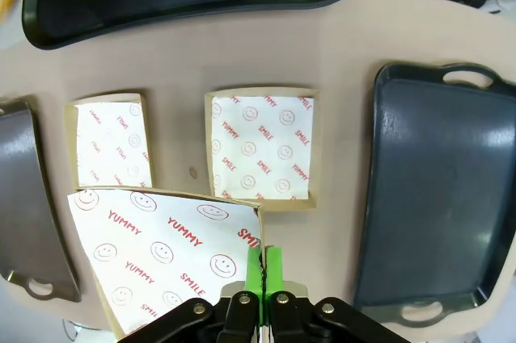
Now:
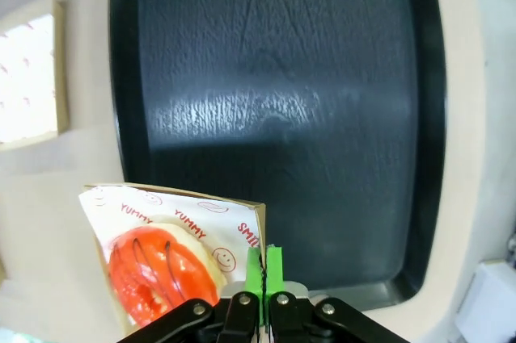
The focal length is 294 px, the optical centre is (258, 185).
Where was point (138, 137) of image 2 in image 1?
[368, 211]
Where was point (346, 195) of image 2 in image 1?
[464, 245]
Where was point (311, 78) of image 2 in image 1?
[465, 182]
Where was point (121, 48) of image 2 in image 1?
[373, 153]
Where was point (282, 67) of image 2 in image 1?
[453, 175]
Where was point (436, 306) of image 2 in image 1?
[489, 309]
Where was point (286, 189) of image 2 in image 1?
[438, 242]
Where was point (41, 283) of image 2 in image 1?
hidden
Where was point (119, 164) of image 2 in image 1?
[343, 223]
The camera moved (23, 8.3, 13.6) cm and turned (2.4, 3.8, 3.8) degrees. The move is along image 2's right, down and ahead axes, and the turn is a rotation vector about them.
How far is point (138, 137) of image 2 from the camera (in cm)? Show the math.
Match in image 1: (368, 211)
Lens distortion: too large to triangulate
Estimated depth ~ 24.3 cm
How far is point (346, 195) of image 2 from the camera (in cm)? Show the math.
Match in image 1: (464, 245)
Lens distortion: too large to triangulate
Estimated depth ~ 26.8 cm
